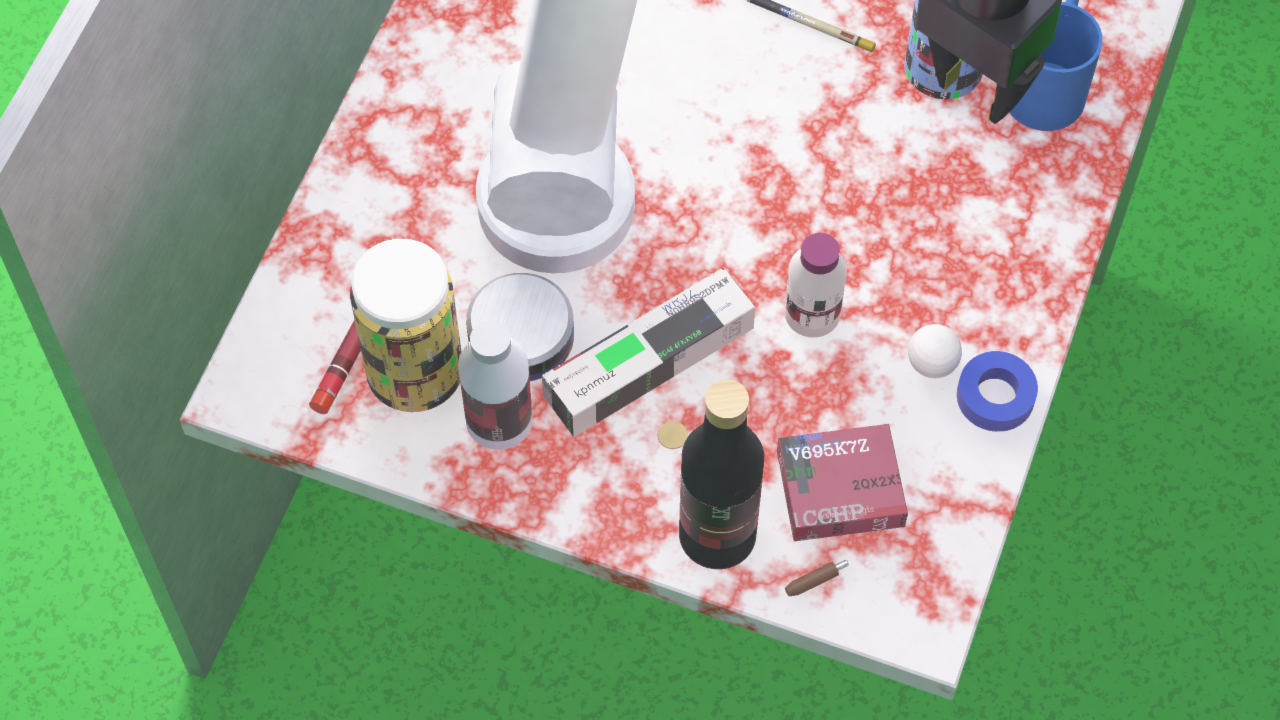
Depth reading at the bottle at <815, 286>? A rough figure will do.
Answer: approximately 6 feet
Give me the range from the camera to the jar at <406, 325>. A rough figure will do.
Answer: approximately 6 feet
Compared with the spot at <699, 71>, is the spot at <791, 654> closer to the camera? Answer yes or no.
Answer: no
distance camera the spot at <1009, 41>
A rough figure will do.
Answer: approximately 6 feet
